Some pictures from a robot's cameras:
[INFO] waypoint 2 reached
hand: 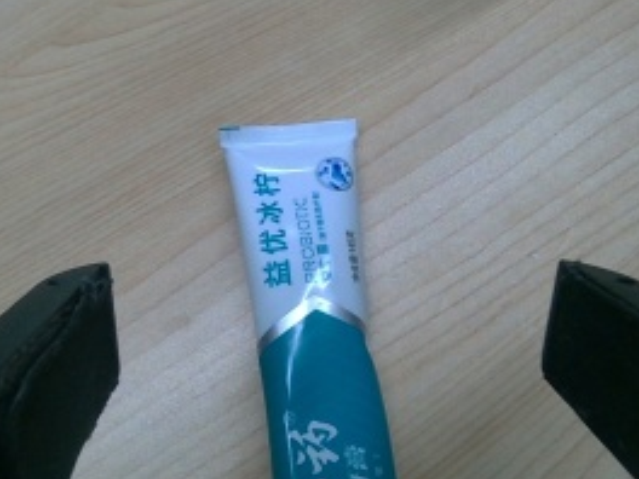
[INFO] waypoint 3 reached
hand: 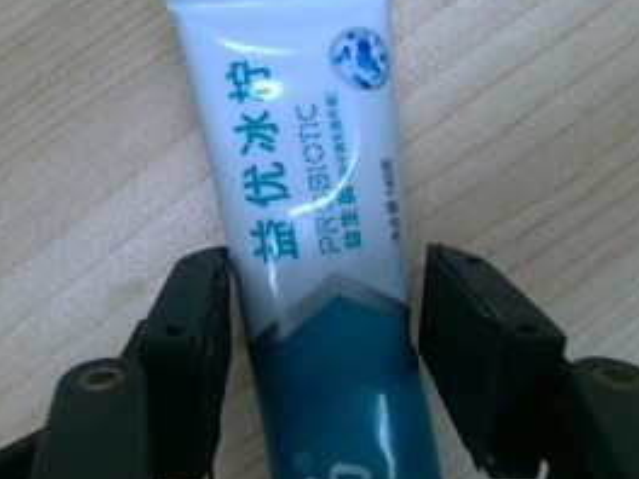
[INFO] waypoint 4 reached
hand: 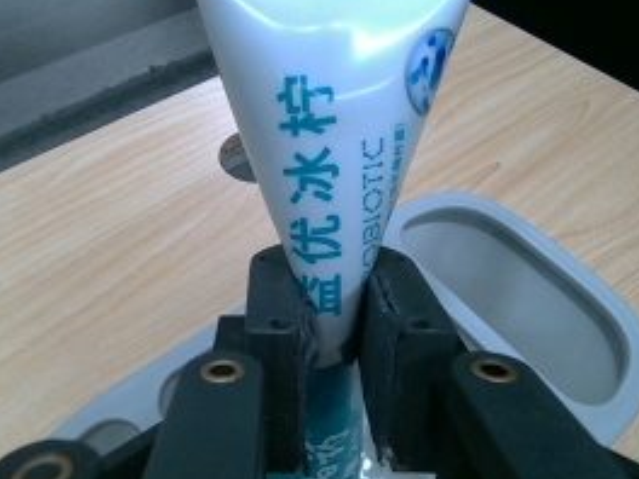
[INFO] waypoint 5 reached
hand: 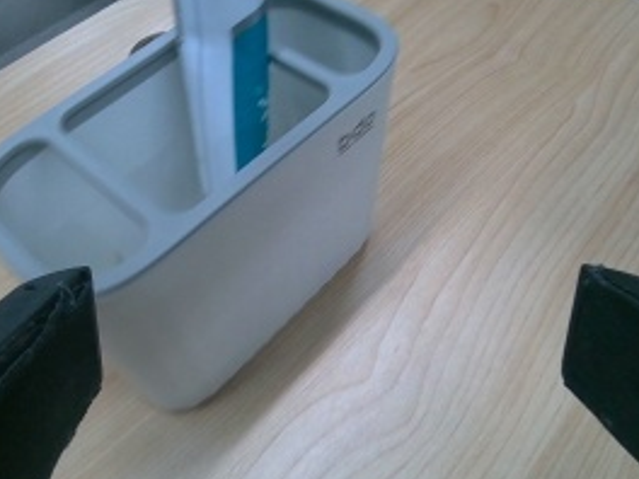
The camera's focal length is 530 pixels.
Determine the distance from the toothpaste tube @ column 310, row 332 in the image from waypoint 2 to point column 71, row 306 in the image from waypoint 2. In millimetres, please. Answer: around 81 mm
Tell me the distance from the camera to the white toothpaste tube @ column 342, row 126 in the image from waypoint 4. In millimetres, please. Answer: around 73 mm
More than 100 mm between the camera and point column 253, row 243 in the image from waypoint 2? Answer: yes
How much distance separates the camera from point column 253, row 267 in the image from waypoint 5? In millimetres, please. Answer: around 186 mm
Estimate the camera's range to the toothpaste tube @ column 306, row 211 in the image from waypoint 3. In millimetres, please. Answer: around 83 mm
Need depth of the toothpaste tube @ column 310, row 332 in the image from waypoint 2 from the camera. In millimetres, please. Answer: around 148 mm
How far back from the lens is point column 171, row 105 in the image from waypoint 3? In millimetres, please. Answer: around 116 mm
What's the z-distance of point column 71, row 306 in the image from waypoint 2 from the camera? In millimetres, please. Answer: around 78 mm
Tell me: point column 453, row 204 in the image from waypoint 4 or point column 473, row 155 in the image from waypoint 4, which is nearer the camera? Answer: point column 453, row 204 in the image from waypoint 4
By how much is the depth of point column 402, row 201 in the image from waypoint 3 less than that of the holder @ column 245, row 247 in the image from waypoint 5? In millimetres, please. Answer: 84 mm
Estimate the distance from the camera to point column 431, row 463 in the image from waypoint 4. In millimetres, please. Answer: around 83 mm
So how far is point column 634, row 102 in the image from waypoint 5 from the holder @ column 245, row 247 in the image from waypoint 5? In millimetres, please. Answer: around 278 mm
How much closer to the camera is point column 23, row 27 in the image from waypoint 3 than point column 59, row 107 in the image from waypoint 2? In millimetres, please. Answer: 81 mm
